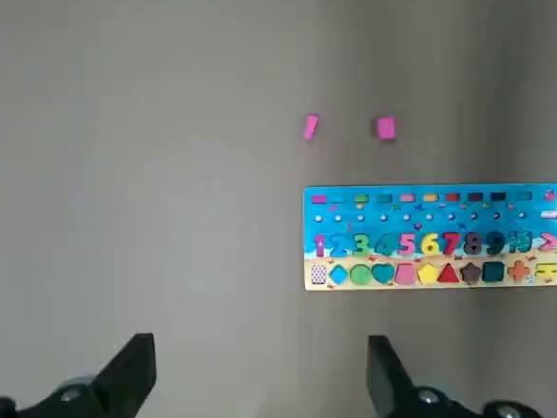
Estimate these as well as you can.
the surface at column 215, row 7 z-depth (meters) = 0.58
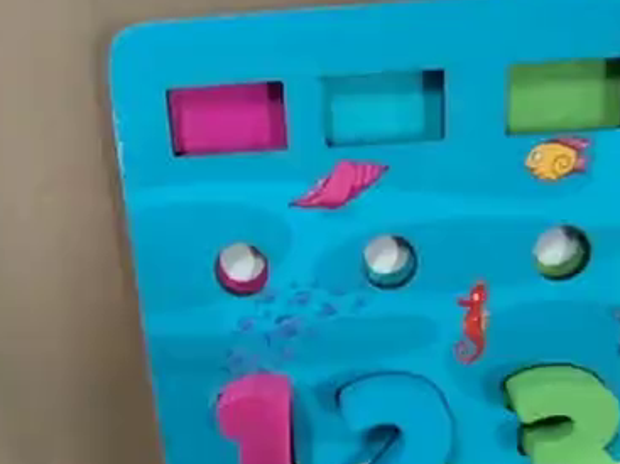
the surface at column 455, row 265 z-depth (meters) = 0.14
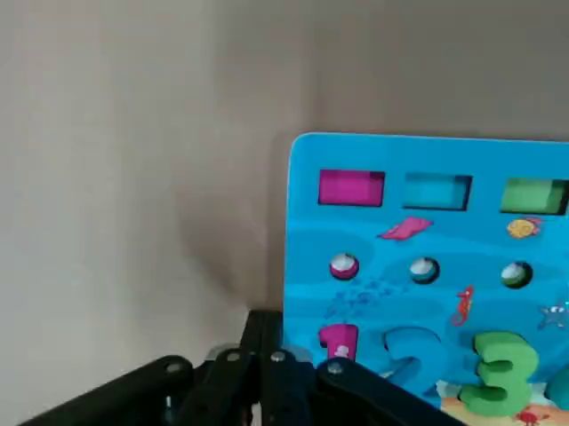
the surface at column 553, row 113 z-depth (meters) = 0.13
